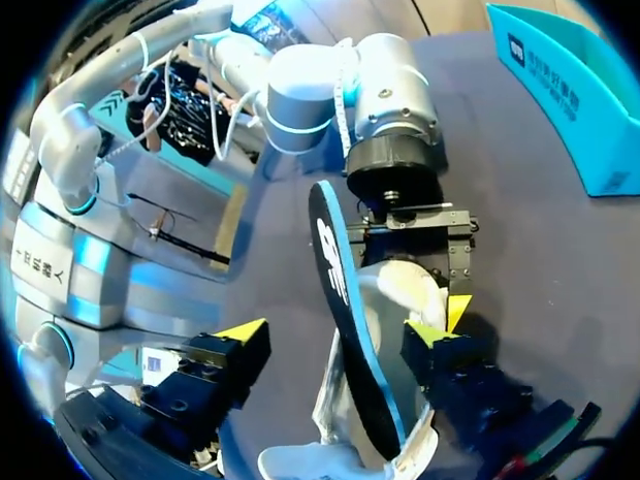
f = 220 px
Depth of point 333,161 from the viewer? That's 36.2 centimetres.
Give an estimate of the distance between point 208,209 and point 473,264. Straight line: 242.7 centimetres.
Check whether the distance from the camera to point 435,97 is below 45 centimetres. (yes/no) yes
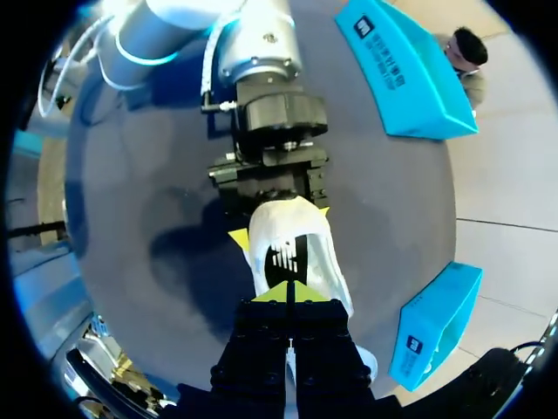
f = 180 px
Depth of point 227,233 from the viewer? That's 23.2 centimetres.
Give an estimate of the distance between point 167,216 and point 227,233. Straight line: 8.7 centimetres.
Check whether the distance from the camera to point 308,127 is below 7 centimetres. (yes/no) no
